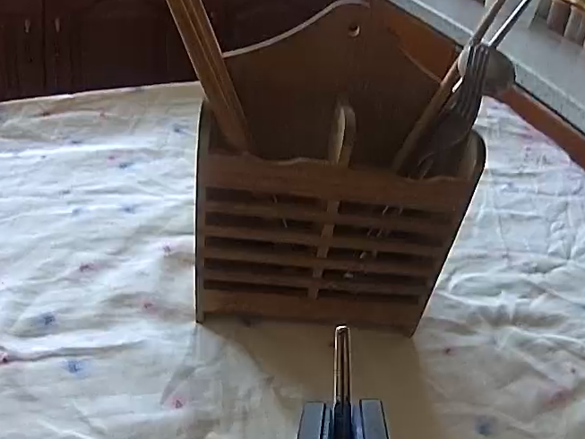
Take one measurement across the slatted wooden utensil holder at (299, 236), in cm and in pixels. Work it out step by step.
Actual span ≈ 19.3 cm
Opposite edges: (330, 324), (351, 0)
Apparent span = √((351 − 330)² + (324 − 0)²) = 325 px
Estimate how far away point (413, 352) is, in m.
0.348
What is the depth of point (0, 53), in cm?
99.0
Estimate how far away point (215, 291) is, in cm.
31.9
